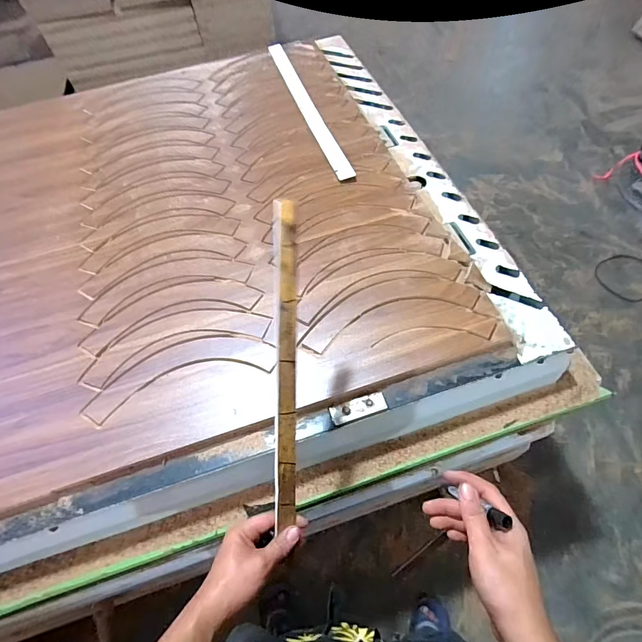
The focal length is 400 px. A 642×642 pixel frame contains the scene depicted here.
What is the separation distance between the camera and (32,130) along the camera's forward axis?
1171mm

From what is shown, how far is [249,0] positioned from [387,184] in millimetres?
1812

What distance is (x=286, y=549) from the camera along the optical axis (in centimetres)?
51.3

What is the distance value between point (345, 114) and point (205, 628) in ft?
3.665

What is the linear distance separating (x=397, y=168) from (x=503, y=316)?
447 mm

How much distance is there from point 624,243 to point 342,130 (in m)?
1.548

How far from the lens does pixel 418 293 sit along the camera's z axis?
0.767 m

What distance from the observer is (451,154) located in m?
2.289

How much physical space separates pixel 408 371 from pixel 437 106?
93.97 inches

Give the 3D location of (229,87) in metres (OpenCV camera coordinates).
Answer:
(-0.272, -0.698, 1.198)

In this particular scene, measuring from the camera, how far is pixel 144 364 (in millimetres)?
730

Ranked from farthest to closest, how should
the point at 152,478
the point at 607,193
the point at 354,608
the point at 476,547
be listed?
the point at 607,193 > the point at 354,608 > the point at 152,478 > the point at 476,547

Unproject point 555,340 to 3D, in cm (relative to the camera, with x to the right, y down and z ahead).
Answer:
(42.4, 3.5, 72.4)

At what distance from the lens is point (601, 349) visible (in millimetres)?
1597

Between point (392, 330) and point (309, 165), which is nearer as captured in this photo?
point (392, 330)

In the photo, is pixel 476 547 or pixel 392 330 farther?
pixel 392 330

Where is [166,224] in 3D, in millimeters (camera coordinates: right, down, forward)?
(-354, -221, 915)

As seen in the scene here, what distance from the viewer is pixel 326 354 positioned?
28.09 inches

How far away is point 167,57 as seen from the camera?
7.180 ft

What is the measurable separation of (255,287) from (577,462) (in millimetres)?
1291

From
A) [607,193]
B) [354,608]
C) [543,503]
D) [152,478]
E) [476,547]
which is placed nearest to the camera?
[476,547]

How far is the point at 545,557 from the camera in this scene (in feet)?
4.201

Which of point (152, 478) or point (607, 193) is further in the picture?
point (607, 193)
